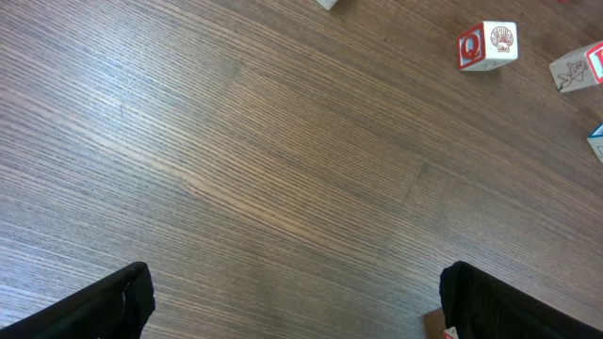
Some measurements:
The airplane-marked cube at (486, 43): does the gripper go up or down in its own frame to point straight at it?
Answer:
up
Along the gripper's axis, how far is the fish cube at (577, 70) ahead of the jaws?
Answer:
about 20.6 cm
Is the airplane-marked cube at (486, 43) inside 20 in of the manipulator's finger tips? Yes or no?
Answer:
yes
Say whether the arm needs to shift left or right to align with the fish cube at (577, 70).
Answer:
right
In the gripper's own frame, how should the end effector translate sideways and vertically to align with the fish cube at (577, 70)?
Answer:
24.1 cm to the right and 3.4 cm up
